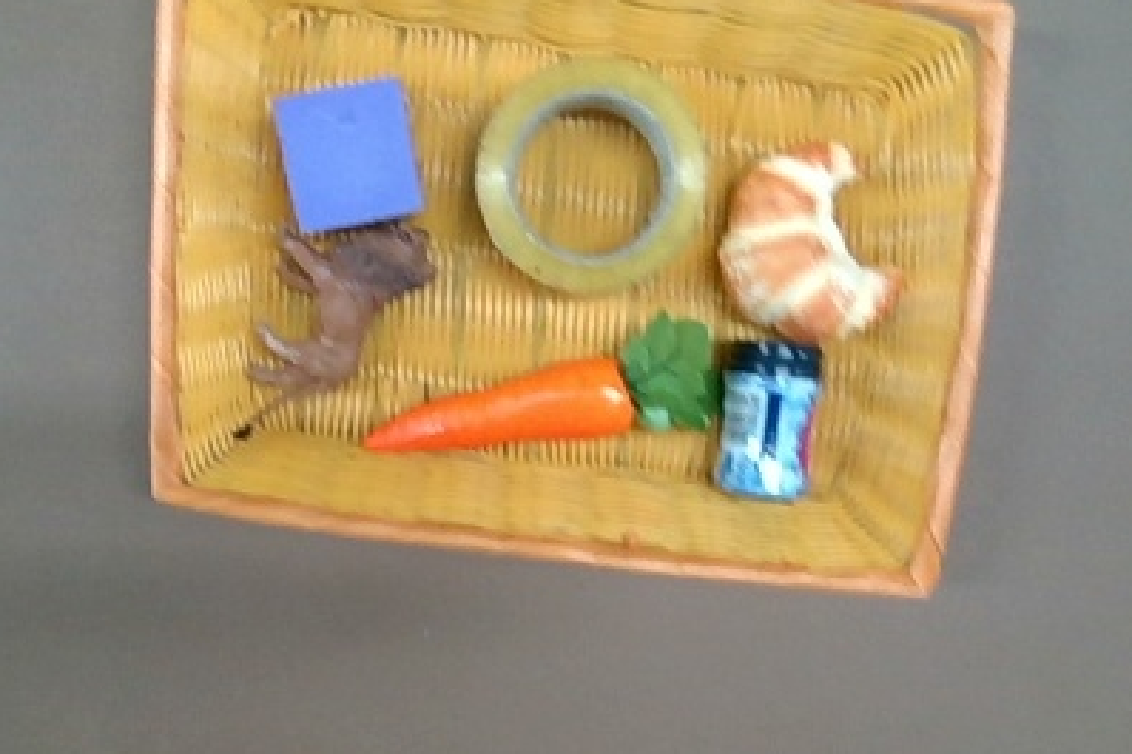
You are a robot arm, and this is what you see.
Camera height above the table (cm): 58
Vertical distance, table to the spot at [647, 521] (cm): 3
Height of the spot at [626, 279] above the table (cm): 2
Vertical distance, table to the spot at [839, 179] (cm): 3
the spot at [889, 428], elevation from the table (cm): 2
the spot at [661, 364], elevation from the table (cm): 3
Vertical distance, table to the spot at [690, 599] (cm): 0
